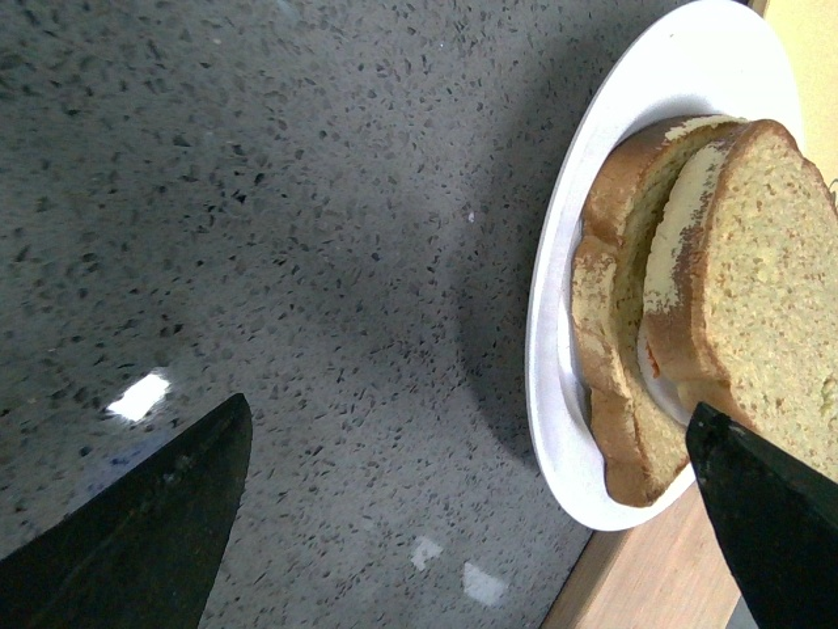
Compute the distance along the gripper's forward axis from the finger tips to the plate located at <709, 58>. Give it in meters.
Around 0.123m forward.
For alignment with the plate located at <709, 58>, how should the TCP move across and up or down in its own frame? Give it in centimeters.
The gripper should go 9.1cm to the right and 5.6cm up.
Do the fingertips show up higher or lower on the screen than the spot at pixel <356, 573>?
The fingertips are higher in the photo.
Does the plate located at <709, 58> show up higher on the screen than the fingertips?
Yes.
